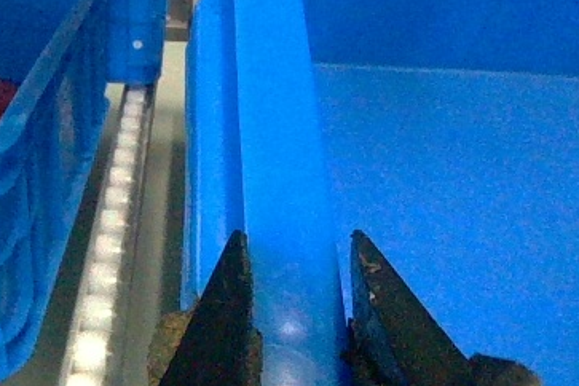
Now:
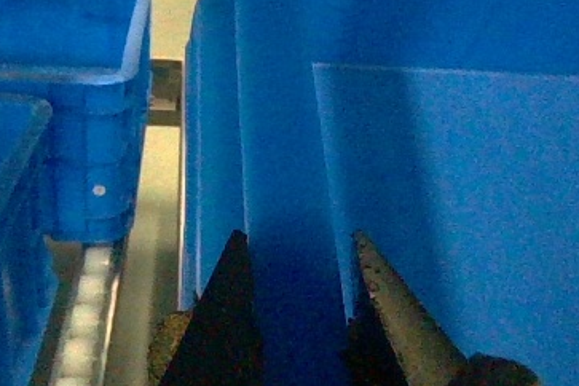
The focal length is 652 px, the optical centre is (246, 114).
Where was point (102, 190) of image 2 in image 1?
[140, 44]
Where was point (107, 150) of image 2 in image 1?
[144, 13]
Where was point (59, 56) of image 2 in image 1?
out of view
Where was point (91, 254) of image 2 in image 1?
[131, 94]
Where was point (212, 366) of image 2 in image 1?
on the gripper
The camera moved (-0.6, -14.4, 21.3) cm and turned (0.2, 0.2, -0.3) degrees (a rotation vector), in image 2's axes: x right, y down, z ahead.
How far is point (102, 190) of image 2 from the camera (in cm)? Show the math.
Match in image 1: (140, 44)
Lens distortion: small
With the camera's turn undone = (140, 44) rotated by (-0.2, -0.2, 0.3) degrees = (138, 46)
Shift in y = 46 - 190 = -144 px
Pixels from centre = 46 - 114 = -68 px
Depth = (focal length * move down - pixels from centre * move ahead) / shift = (652 * (-14.4) - (-68) * 21.3) / (-144) = (-9388.8 - (-1448.4)) / (-144) = -7940.4 / (-144) = 55.1 cm
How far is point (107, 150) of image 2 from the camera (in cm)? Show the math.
Match in image 1: (144, 13)
Lens distortion: small
With the camera's turn undone = (144, 13) rotated by (-0.2, -0.2, 0.3) degrees = (142, 15)
Shift in y = 15 - 150 = -135 px
Pixels from centre = 15 - 114 = -99 px
Depth = (focal length * move down - pixels from centre * move ahead) / shift = (652 * (-14.4) - (-99) * 21.3) / (-135) = (-9388.8 - (-2108.7)) / (-135) = -7280.1 / (-135) = 53.9 cm
